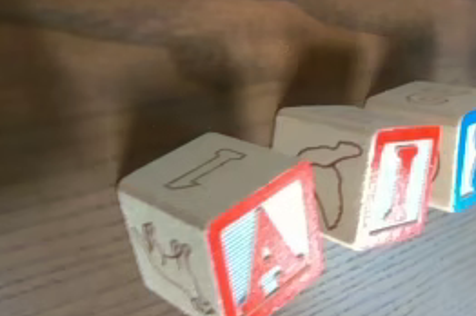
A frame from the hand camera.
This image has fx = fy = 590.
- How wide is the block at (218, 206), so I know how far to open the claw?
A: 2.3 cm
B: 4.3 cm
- B
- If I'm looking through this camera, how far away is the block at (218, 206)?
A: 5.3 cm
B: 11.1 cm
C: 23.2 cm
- B
